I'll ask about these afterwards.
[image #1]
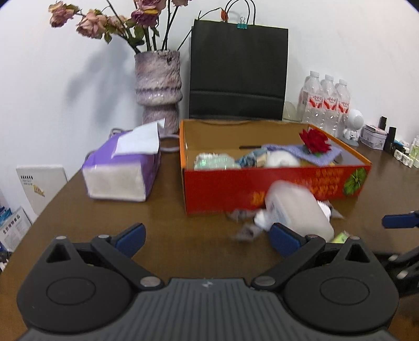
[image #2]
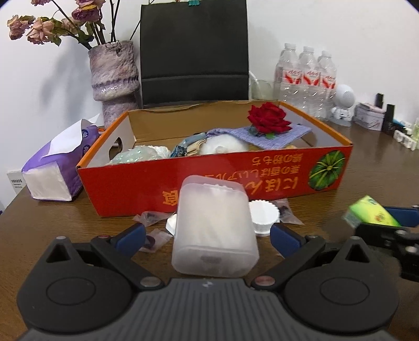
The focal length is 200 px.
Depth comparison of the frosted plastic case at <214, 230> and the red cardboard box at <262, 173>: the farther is the red cardboard box.
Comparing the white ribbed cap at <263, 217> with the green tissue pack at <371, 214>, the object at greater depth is the white ribbed cap.
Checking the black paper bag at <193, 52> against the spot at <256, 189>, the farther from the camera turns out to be the black paper bag at <193, 52>.
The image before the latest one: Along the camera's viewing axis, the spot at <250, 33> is forty centimetres out.
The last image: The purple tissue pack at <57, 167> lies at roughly twenty centimetres from the camera.
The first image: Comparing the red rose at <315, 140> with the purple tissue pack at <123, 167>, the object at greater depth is the red rose.
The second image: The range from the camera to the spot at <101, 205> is twenty centimetres.
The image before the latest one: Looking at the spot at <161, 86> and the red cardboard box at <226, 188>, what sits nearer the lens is the red cardboard box at <226, 188>.
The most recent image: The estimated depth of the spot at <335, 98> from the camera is forty-nine centimetres.
